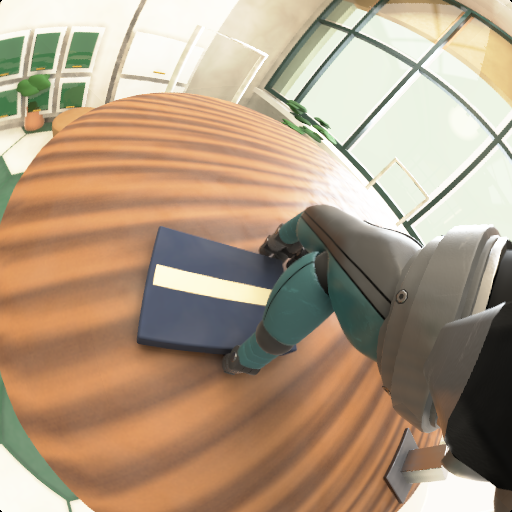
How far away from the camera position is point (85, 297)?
0.375 feet

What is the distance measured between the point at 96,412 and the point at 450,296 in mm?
165

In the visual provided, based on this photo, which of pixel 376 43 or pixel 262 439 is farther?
pixel 376 43

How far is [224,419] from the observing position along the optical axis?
11.8cm

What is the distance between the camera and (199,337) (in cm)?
12.8

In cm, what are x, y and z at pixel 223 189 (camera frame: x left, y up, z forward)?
(4.1, 8.3, 26.1)

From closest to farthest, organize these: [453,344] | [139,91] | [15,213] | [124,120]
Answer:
[453,344]
[15,213]
[124,120]
[139,91]

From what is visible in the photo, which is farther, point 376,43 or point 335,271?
point 376,43

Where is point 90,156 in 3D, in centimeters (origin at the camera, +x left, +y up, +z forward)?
(18.5, 11.1, 17.5)

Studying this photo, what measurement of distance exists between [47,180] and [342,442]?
38.0cm

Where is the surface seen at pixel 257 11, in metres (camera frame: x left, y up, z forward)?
(-0.019, 3.079, 1.471)

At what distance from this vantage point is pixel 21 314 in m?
0.078

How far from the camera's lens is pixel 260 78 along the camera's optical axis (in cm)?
256.4

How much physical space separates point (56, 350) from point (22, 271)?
0.212 feet

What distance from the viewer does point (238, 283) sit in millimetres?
169

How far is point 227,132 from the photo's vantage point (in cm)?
37.8

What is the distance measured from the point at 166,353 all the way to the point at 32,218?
0.160 metres

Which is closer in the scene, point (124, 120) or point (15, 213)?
point (15, 213)

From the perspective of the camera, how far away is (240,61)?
2.157 meters

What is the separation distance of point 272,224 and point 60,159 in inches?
10.61

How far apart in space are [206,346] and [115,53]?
1.945m

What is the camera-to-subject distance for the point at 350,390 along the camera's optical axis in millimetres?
184

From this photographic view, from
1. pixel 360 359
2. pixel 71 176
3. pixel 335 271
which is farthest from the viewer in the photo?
pixel 360 359
